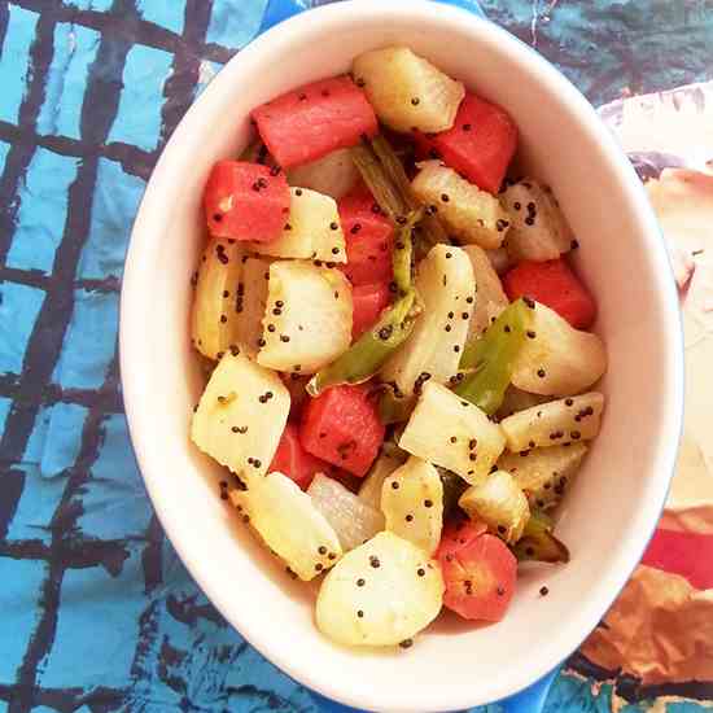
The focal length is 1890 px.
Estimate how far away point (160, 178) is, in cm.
35.5
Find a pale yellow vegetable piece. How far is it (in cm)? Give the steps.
Location: (436, 322)
Edges: (412, 393), (459, 248)
Size in the image = sqrt((459 - 412)^2 + (393 - 248)^2) = 152 px
True size ≈ 3.0 cm
Depth = focal length * true size / size in the image = 1890 * 3.0 / 152 = 37.3 cm
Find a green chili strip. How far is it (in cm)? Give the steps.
Location: (383, 328)
Edges: (316, 396), (420, 213)
Size in the image = sqrt((420 - 316)^2 + (396 - 213)^2) = 210 px
True size ≈ 4.1 cm
Depth = focal length * true size / size in the image = 1890 * 4.1 / 210 = 36.9 cm
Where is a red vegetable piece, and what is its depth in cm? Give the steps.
Location: (315, 121)
Edges: (261, 136), (370, 105)
Size in the image = sqrt((370 - 261)^2 + (136 - 105)^2) = 113 px
True size ≈ 2.2 cm
Depth = focal length * true size / size in the image = 1890 * 2.2 / 113 = 36.8 cm
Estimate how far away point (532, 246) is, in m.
0.382
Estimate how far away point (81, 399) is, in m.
0.423
